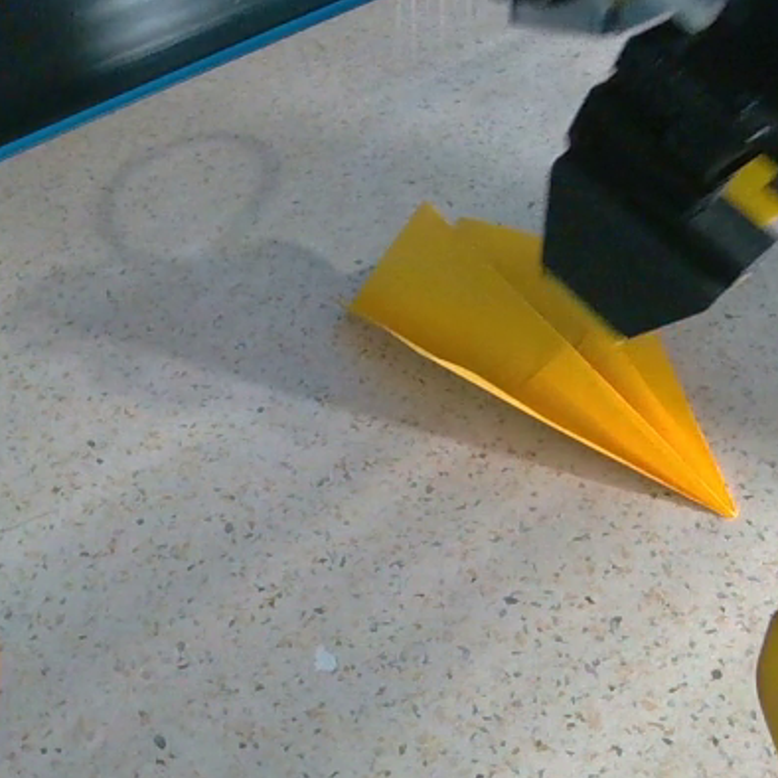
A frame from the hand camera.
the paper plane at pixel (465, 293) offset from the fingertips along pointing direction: 0.267 metres
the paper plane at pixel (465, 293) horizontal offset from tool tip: right by 0.042 metres
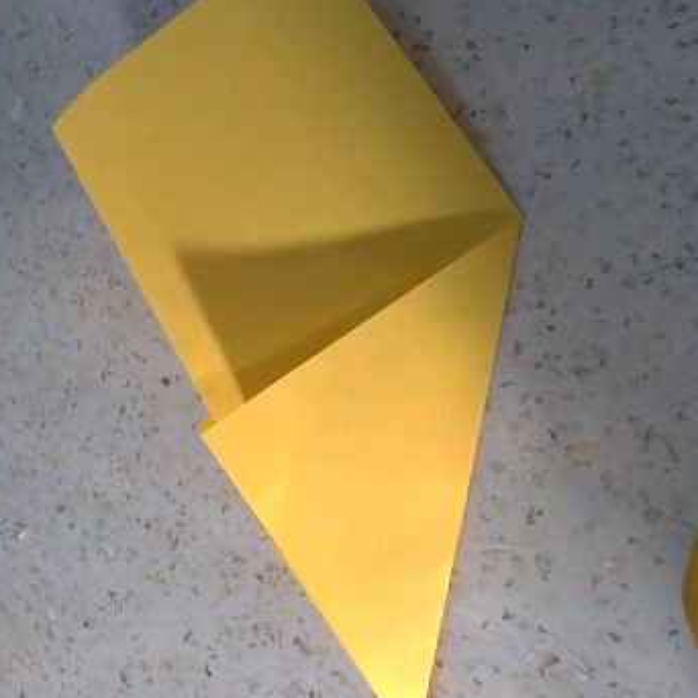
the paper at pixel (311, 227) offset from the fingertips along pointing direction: 0.119 metres
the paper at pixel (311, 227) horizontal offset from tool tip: right by 0.007 metres
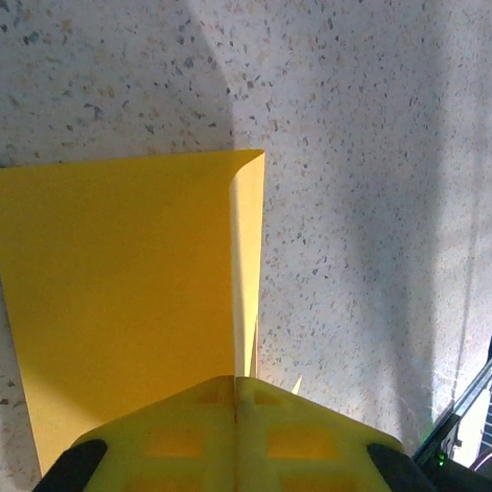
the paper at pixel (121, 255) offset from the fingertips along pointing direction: 0.039 metres
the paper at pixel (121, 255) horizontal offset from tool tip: left by 0.034 metres
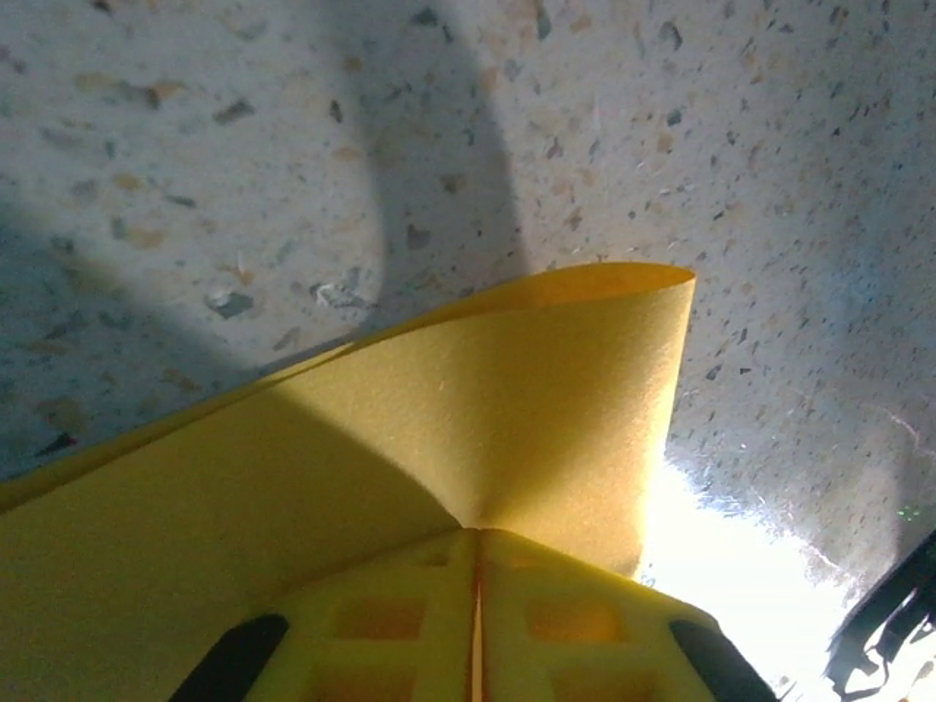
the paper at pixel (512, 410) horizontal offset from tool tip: right by 0.005 metres
